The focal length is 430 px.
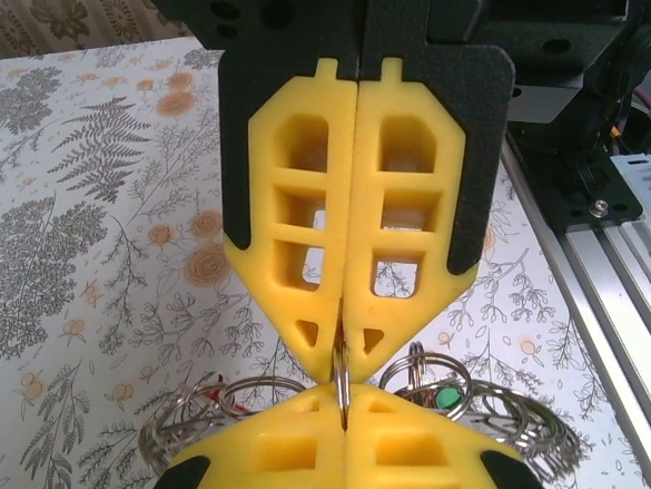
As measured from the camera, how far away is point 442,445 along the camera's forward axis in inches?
2.65

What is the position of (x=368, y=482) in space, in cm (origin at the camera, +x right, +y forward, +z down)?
(0.6, 5.7, 3.2)

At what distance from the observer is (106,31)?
585 mm

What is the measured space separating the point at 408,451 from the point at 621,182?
36.0cm

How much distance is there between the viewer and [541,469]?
23.5cm

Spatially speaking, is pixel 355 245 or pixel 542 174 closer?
pixel 355 245

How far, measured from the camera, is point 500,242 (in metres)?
0.329

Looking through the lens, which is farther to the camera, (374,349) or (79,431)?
(79,431)

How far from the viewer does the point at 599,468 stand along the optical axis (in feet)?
0.778

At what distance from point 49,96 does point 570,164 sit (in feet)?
1.780

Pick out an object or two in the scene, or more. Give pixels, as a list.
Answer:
- wire keyring (341,374)

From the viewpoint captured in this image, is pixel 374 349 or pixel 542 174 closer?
pixel 374 349

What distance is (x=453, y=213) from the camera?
0.079 meters

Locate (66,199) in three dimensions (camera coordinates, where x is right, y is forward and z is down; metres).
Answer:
(-0.235, 0.397, -0.040)

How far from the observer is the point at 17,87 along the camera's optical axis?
51.1cm

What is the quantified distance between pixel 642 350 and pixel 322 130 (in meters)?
0.294

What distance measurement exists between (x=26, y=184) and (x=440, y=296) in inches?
17.88

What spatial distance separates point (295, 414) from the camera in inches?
3.01
